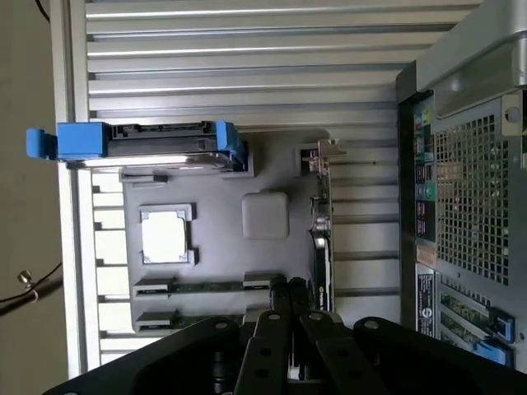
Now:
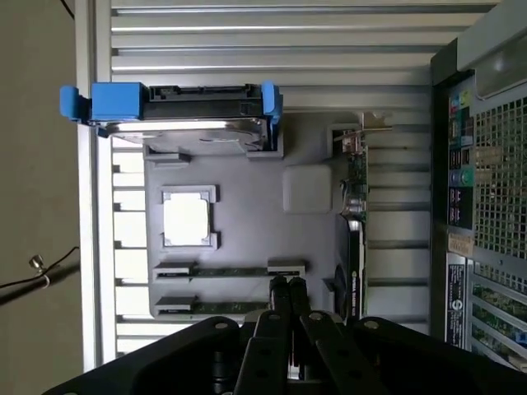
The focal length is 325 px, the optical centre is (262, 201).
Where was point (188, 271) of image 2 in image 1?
[166, 287]
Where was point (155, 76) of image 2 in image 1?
[131, 99]
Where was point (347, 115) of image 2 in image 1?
[316, 133]
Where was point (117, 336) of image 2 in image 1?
[101, 351]
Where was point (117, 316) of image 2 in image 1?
[100, 332]
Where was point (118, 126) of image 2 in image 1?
[85, 162]
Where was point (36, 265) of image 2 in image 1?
[24, 280]
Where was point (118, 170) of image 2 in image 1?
[98, 191]
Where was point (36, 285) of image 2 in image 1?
[25, 301]
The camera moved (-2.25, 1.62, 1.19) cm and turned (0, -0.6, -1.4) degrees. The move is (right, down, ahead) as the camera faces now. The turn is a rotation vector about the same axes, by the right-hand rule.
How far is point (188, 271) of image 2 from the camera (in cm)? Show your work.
In image 1: (166, 287)
Lens distortion: small
With the camera's turn undone = (166, 287) rotated by (0, 0.6, 1.4) degrees = (168, 284)
Disparity in x = 168 - 188 = -20 px
Pixels from centre = 168 - 262 = -94 px
Depth = (focal length * move right - pixels from centre * move ahead) / disparity = (325 * (-2.25) - (-94) * 1.19) / (-20) = (-731.25 - (-111.86)) / (-20) = -619.39 / (-20) = 31.0 cm
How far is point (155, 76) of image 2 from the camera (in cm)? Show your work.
In image 1: (131, 99)
Lens distortion: small
With the camera's turn undone = (131, 99) rotated by (0, 0.6, 1.4) degrees = (137, 96)
Disparity in y = 96 - 76 = 20 px
Pixels from centre = 96 - 201 = -105 px
Depth = (focal length * move down - pixels from centre * move ahead) / disparity = (325 * 1.62 - (-105) * 1.19) / 20 = (526.5 - (-124.95)) / 20 = 651.45 / 20 = 32.6 cm
